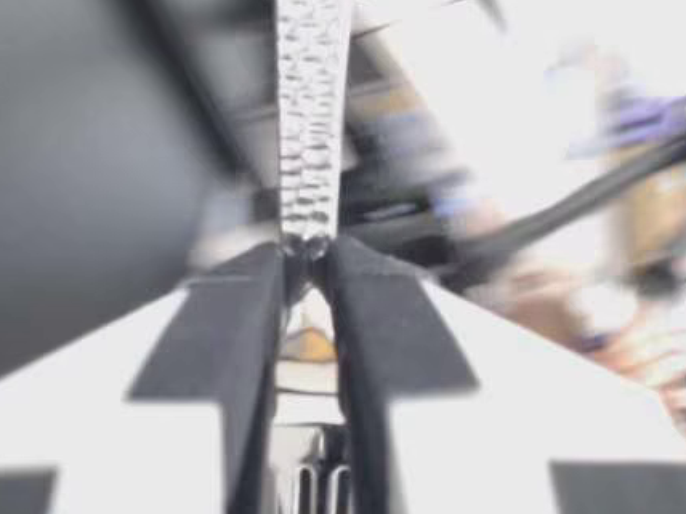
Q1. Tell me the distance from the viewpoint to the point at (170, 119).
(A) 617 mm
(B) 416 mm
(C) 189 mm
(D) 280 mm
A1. A

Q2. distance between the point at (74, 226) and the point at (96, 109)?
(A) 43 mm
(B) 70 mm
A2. B

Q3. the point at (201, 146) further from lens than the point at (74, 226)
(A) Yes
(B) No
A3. A

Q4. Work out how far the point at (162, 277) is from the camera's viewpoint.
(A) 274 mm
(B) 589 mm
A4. B

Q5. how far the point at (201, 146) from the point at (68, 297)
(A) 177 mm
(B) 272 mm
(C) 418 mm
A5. A

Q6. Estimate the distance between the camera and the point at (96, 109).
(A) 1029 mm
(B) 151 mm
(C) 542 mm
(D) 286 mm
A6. C

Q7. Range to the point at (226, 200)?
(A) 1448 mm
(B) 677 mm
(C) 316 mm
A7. B

